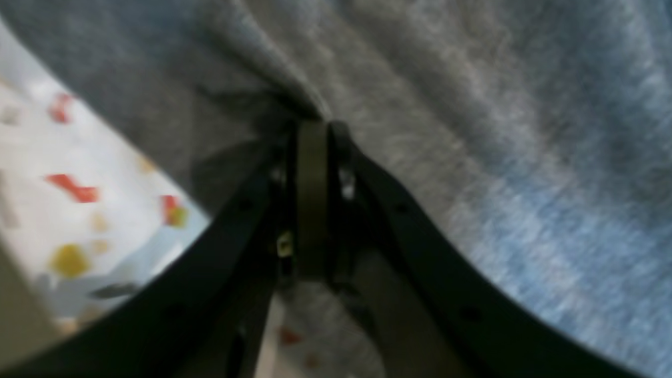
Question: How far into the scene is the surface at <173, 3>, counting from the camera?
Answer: 11.7 centimeters

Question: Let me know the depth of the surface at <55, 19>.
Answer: 12.2 centimeters

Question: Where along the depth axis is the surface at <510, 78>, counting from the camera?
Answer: 10.8 centimeters

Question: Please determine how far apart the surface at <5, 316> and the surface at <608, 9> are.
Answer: 24.3 centimeters

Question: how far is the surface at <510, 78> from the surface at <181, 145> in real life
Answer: 10.8 centimeters

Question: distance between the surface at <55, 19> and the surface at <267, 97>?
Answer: 8.1 centimeters

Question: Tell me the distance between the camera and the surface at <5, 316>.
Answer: 15.0 centimeters

